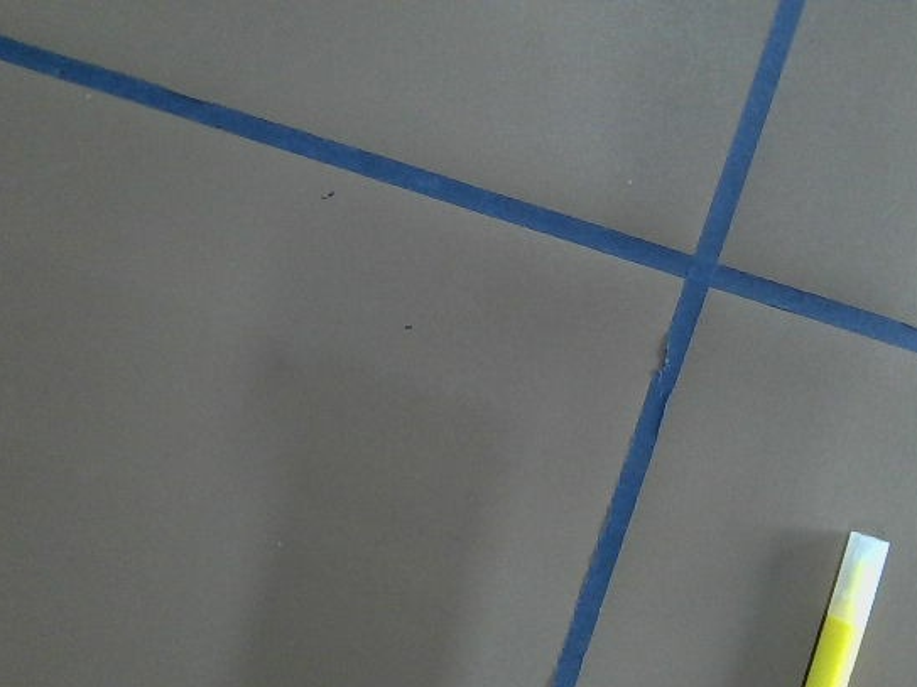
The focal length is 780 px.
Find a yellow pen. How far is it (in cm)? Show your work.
Position in the image: (865, 552)
Edges: (809, 669), (849, 681)
Size in pixels = √((849 - 809)² + (681 - 669)²) = 42 px
Real size ≈ 1.6 cm
Distance from the camera = focal length · real size / size in pixels = 780 · 1.6 / 42 = 29.7 cm
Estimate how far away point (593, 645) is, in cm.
33.0
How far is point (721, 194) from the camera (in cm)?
32.6
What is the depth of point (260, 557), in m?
0.33
